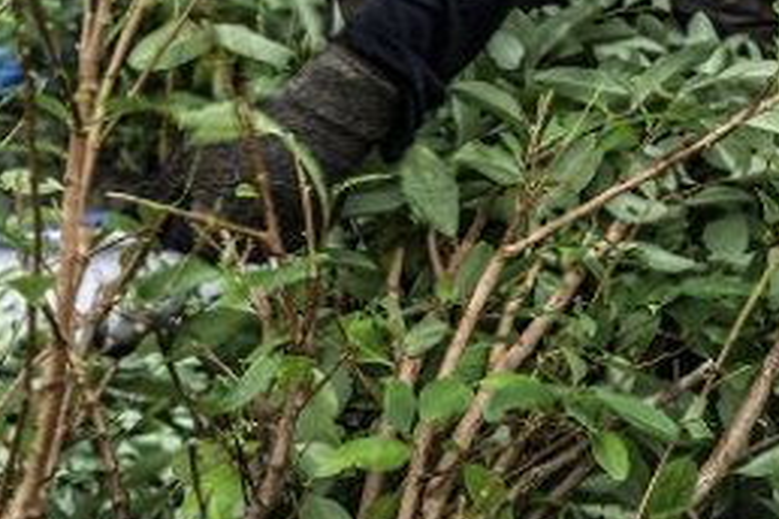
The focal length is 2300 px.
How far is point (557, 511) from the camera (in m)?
1.560
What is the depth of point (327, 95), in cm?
166.3
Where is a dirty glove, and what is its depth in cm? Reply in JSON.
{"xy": [270, 164], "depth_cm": 167.8}
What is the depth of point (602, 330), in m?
1.581
